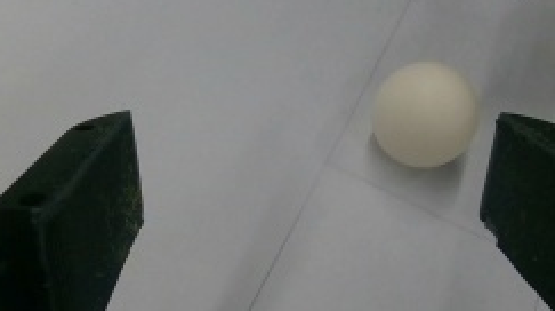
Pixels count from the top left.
The ball measures 0.039 meters across.
